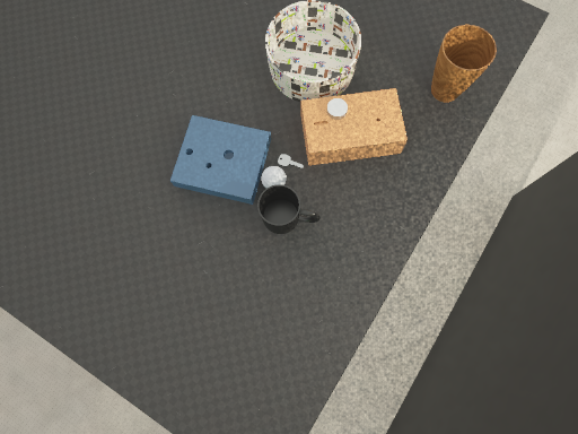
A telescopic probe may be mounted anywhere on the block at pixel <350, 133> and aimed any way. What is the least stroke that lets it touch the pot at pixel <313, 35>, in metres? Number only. 0.019
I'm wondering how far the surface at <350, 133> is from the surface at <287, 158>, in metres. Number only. 0.132
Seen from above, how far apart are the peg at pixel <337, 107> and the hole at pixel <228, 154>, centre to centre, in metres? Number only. 0.216
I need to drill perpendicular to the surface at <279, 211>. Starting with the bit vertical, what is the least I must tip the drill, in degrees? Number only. 0
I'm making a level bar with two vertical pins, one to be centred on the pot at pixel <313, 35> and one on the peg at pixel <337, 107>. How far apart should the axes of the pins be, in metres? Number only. 0.142
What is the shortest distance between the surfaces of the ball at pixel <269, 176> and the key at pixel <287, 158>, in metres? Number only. 0.019
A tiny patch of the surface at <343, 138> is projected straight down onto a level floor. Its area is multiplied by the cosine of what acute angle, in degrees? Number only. 0
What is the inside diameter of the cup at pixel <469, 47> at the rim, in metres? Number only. 0.088
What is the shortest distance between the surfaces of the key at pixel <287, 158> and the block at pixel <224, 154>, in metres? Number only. 0.024
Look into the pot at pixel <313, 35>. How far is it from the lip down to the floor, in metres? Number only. 0.078
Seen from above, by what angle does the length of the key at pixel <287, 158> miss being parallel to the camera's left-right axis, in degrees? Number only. 23
